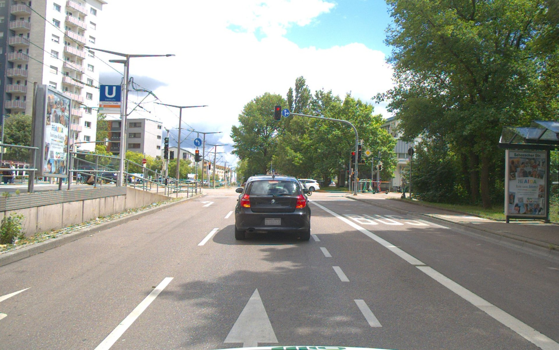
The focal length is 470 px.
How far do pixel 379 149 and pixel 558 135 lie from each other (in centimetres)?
4989

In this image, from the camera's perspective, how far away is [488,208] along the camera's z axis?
66.7ft

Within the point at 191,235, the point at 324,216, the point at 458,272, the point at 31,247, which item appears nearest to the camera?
the point at 458,272

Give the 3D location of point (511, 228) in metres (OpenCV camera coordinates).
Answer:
(6.08, 1.43, 12.57)

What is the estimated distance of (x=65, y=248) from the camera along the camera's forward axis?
364 inches

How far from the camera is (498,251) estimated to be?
9.61 meters

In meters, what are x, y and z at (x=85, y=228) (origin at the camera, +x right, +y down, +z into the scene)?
(-4.76, 1.28, 11.27)

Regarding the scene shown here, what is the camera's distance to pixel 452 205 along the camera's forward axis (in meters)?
22.7

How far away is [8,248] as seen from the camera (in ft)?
26.4

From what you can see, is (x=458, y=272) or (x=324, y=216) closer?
(x=458, y=272)

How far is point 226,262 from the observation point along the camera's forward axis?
7.94 meters

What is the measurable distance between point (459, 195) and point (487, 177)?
1760 millimetres

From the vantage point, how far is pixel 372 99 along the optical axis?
22.2m

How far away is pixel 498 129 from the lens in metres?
21.4

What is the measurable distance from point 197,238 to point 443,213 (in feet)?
36.0

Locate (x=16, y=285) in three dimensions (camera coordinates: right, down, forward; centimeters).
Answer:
(-354, 142, 621)

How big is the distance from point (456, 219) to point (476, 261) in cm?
690

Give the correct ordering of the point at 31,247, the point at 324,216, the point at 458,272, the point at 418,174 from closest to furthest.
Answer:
1. the point at 458,272
2. the point at 31,247
3. the point at 324,216
4. the point at 418,174

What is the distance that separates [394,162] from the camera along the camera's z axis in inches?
2468

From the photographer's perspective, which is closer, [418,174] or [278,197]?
[278,197]

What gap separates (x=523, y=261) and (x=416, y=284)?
10.2 feet

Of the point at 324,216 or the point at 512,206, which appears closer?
the point at 512,206

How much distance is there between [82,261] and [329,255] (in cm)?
432
